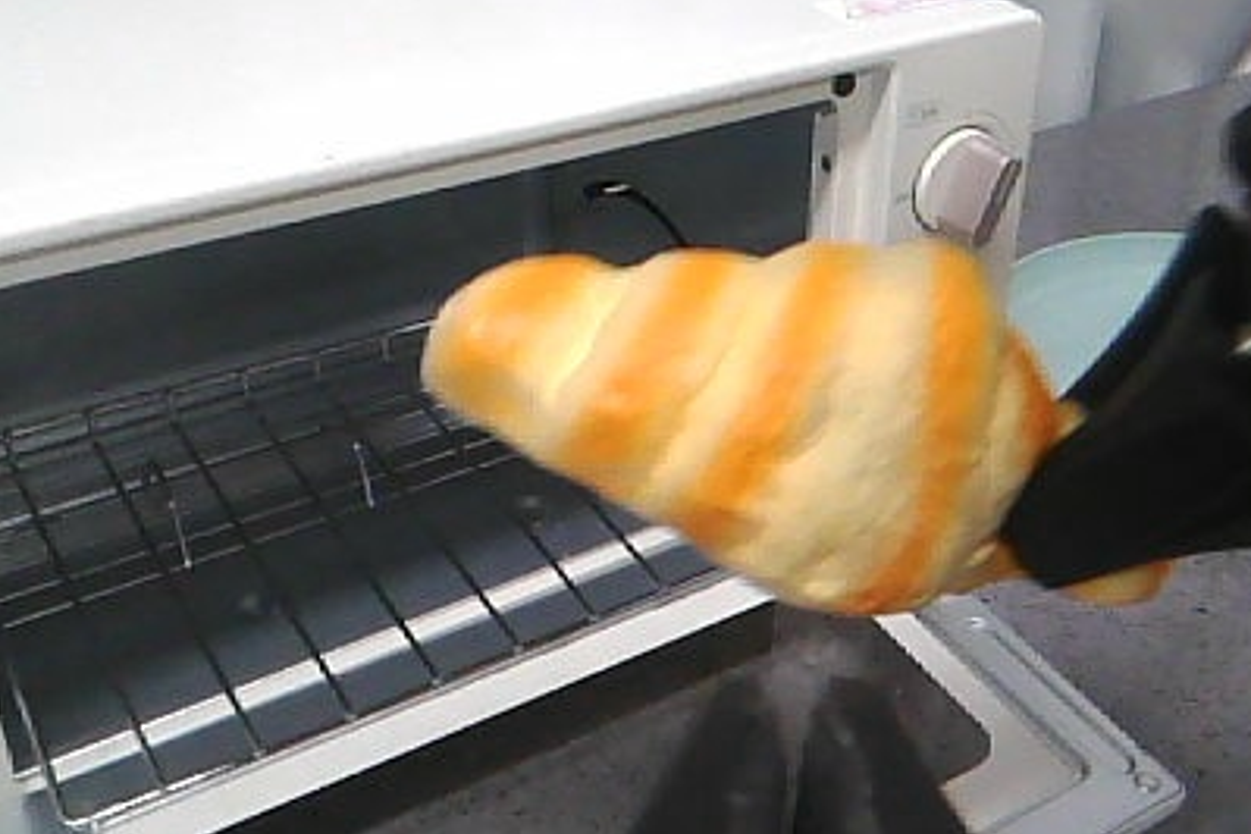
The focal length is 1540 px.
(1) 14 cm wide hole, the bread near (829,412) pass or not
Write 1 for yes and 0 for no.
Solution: 1
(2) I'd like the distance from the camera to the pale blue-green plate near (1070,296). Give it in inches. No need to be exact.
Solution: 28 in
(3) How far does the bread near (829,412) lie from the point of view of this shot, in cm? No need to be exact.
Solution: 27 cm
